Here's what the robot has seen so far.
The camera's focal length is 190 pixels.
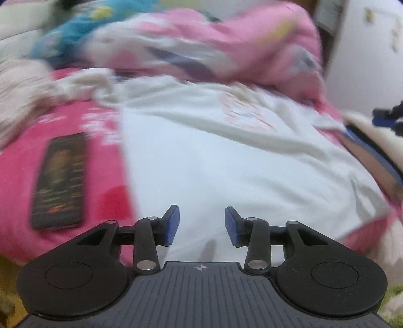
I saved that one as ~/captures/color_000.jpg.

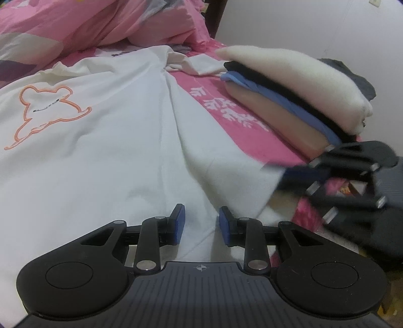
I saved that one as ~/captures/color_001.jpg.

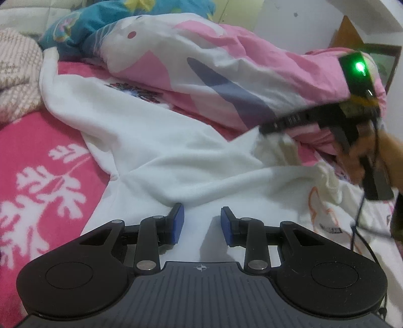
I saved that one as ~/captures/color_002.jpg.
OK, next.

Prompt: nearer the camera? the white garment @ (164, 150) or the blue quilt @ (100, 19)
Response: white garment

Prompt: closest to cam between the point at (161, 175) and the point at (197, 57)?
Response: point at (161, 175)

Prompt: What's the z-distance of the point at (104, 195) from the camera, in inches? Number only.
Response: 4.9

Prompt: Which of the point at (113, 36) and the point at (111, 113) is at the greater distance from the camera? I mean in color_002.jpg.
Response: point at (113, 36)

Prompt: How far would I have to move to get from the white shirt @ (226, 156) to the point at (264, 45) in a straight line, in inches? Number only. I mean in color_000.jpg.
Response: 17.6

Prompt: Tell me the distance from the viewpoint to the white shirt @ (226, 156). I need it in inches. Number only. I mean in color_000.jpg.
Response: 10.8

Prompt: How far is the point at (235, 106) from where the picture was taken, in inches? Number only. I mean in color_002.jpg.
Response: 12.2

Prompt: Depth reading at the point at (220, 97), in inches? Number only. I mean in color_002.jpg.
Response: 12.2

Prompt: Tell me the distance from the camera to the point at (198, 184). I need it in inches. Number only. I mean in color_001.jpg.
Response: 6.5

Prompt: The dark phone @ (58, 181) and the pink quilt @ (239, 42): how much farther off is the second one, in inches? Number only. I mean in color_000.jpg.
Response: 10.5

